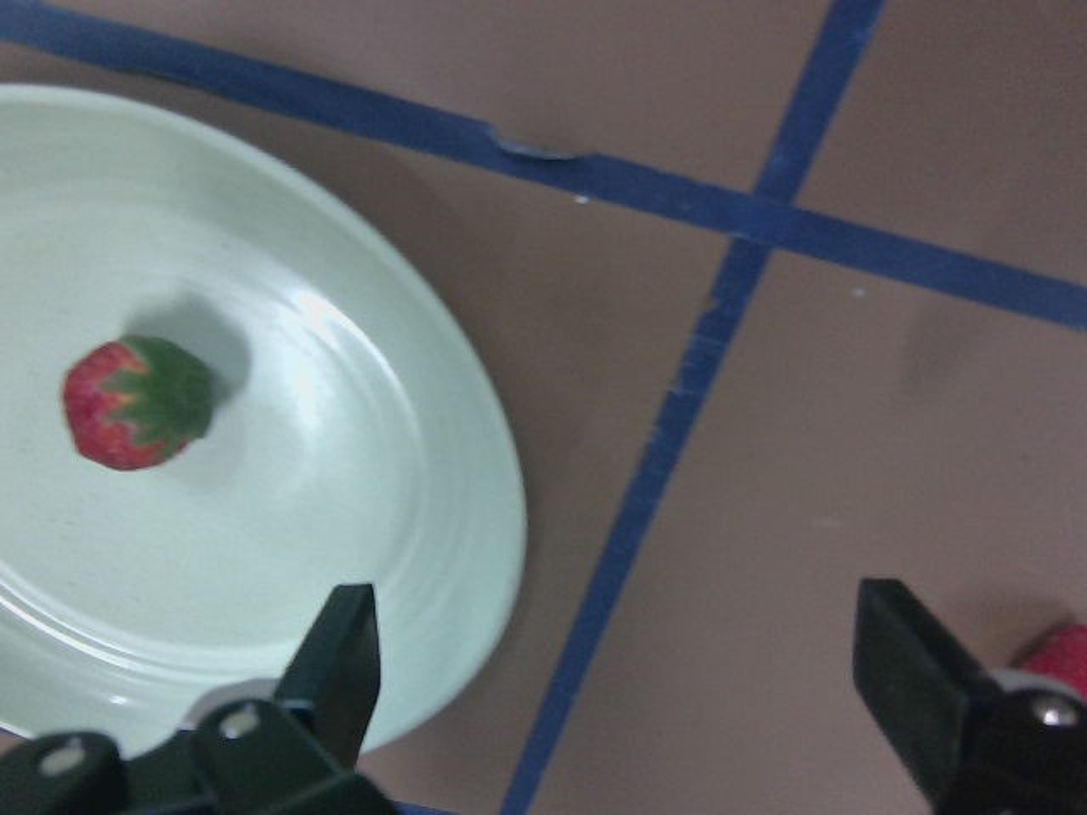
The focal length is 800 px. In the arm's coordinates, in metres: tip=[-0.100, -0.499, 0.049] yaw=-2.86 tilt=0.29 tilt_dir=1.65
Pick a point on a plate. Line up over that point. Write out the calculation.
Plate: at (357, 459)
Where the gripper would land: (617, 451)
Gap right in the picture ≈ -0.068 m
Gap up in the picture ≈ 0.000 m
Picture right, in the arm's axes = (cos(yaw), sin(yaw)) = (cos(-2.86), sin(-2.86)) = (-0.961, -0.278)
Picture up, in the arm's axes = (-sin(yaw), cos(yaw)) = (0.278, -0.961)
Move = gap right · picture right + gap up · picture up = -0.068 · (-0.961, -0.278) + 0.000 · (0.278, -0.961) = (0.065, 0.019) m
Target = tip + move = (-0.100, -0.499) + (0.065, 0.019) = (-0.035, -0.480) m
Distance to move = √(0.065² + 0.019²) = 0.068 m
Lined up before moving (within 0.02 m)? 0.068 ≥ 0.02, so no
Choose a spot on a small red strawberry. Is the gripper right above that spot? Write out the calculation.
Small red strawberry: at (138, 394)
Where the gripper would land: (617, 451)
Gap right in the picture ≈ -0.106 m
Gap up in the picture ≈ 0.031 m
Picture right, in the arm's axes = (cos(yaw), sin(yaw)) = (cos(-2.86), sin(-2.86)) = (-0.961, -0.278)
Picture up, in the arm's axes = (-sin(yaw), cos(yaw)) = (0.278, -0.961)
Move = gap right · picture right + gap up · picture up = -0.106 · (-0.961, -0.278) + 0.031 · (0.278, -0.961) = (0.110, 0.000) m
Target = tip + move = (-0.100, -0.499) + (0.110, 0.000) = (0.010, -0.499) m
Distance to move = √(0.110² + 0.000²) = 0.110 m
Lined up (within 0.02 m)? 0.110 ≥ 0.02, so no
